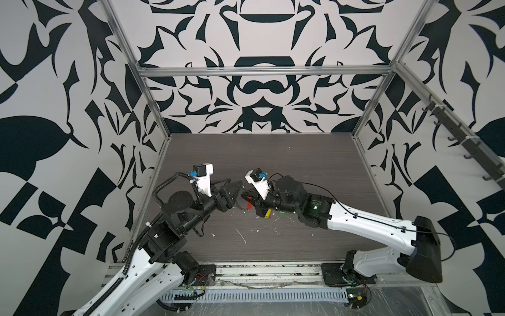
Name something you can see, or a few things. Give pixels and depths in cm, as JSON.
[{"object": "aluminium base rail", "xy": [231, 275], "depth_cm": 76.3}, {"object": "white slotted cable duct", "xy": [330, 294], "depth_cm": 71.6}]
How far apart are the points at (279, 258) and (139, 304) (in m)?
0.48
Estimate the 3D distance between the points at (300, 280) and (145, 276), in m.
0.54
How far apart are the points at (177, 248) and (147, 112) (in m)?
0.83
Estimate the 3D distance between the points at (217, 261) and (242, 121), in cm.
75.6
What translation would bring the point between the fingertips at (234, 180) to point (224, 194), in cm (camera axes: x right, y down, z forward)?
-2.4, 3.3, -6.3
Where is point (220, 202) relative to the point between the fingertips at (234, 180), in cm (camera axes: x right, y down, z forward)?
-3.1, 4.9, -8.9
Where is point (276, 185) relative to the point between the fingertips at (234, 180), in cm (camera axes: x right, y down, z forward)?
12.0, 0.1, -10.3
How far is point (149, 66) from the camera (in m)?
0.95
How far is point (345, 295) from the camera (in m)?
0.72
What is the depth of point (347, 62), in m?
0.94
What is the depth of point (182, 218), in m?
0.47
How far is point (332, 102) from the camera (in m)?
1.12
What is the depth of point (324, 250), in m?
0.81
